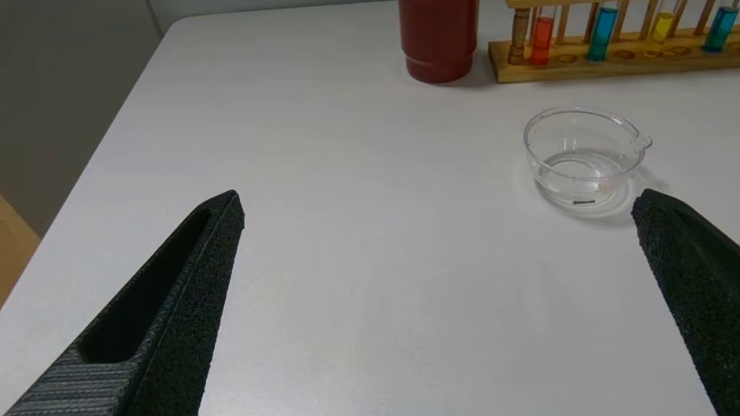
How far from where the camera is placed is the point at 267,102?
0.517 m

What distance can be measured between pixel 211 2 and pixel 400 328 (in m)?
0.559

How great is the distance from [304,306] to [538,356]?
15.4 centimetres

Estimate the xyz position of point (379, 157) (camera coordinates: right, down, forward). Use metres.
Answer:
(0.009, -0.044, 0.440)

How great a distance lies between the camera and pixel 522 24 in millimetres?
479

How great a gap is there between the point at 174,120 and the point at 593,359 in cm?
43.3

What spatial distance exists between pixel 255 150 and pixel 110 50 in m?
0.424

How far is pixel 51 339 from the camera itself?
13.69 inches

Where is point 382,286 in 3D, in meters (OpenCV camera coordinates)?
(0.009, 0.054, 0.346)

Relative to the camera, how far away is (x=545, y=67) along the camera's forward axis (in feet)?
1.612

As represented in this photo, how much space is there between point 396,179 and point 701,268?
33.1 centimetres

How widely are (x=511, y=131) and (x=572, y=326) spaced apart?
0.197 metres

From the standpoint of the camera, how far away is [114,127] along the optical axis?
51.7 centimetres

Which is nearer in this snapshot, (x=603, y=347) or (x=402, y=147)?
(x=603, y=347)

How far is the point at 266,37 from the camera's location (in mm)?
608

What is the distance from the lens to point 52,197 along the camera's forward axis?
3.212 ft

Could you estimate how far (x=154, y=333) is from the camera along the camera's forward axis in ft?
0.266

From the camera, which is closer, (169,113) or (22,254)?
(169,113)

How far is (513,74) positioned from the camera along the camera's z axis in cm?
49.2

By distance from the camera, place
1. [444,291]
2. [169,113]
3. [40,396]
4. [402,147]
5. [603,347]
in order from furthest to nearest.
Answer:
[169,113]
[402,147]
[444,291]
[603,347]
[40,396]

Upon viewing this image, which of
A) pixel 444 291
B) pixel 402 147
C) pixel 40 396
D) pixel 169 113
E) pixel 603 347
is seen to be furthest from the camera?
pixel 169 113

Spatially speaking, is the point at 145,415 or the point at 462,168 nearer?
the point at 145,415

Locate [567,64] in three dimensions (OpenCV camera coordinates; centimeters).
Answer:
(19.5, -14.2, 49.1)
